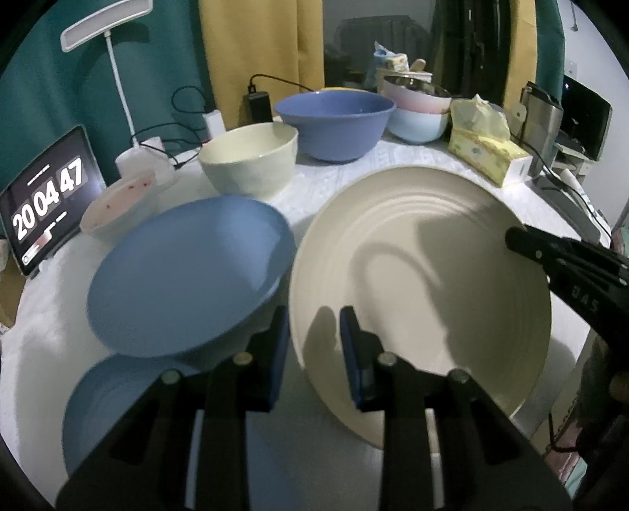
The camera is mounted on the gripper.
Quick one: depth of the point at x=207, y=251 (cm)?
I'd estimate 21.3 centimetres.
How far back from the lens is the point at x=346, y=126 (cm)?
About 23.8 centimetres.
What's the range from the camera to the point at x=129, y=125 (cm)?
I'd estimate 26.8 centimetres.
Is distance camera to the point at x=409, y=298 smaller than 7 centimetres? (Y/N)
N
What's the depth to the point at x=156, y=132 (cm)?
Around 32.9 centimetres.
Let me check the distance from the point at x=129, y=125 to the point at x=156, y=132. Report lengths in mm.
The distance is about 65 millimetres.
